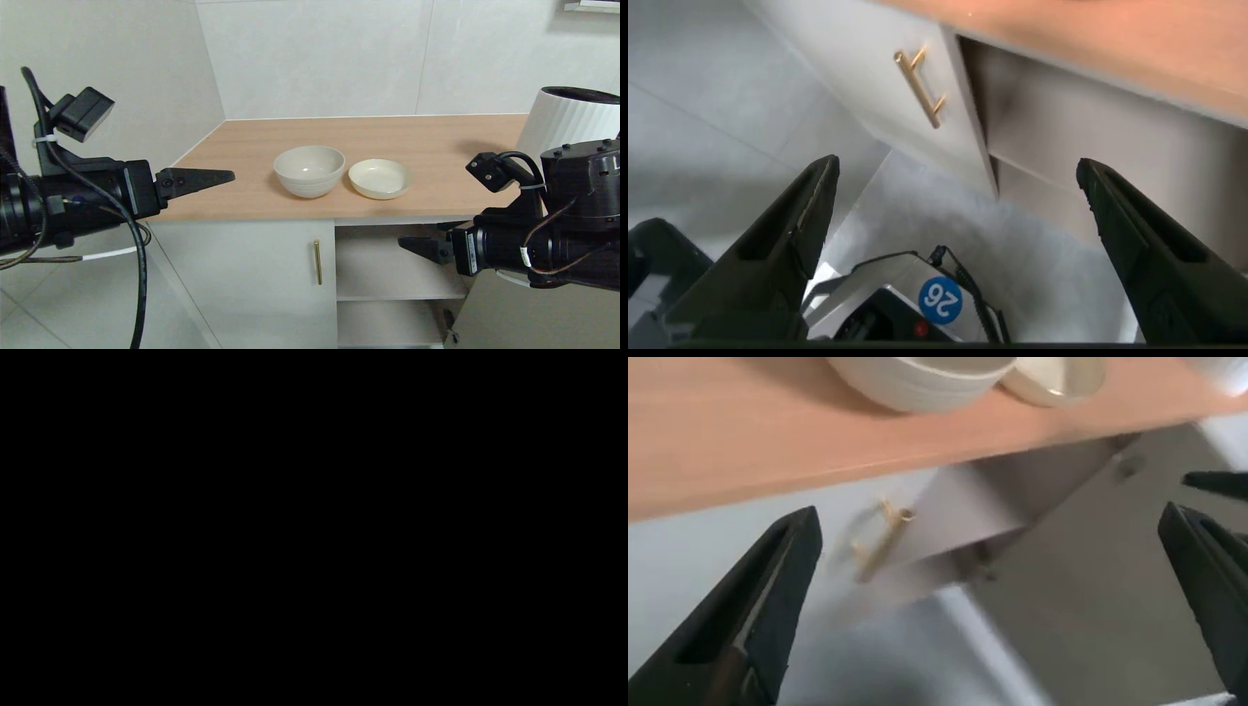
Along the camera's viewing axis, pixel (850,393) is 10.9 inches out.
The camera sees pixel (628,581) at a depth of 15.6 inches.
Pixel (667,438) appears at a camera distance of 8.4 inches.
